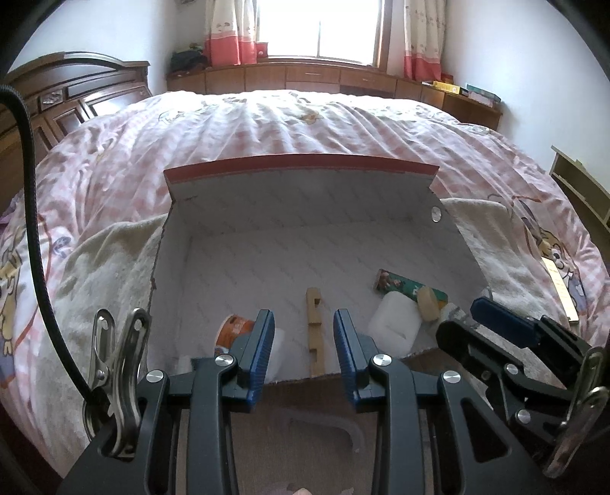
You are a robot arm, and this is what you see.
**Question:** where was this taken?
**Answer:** it's in a bedroom, with a bed in front of a bright window.

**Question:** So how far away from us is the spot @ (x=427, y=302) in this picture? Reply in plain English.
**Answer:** Estimated at 176 mm.

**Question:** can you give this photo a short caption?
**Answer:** gripper over a box of small objects

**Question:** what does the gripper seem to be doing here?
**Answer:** picking up or sorting small items in a box

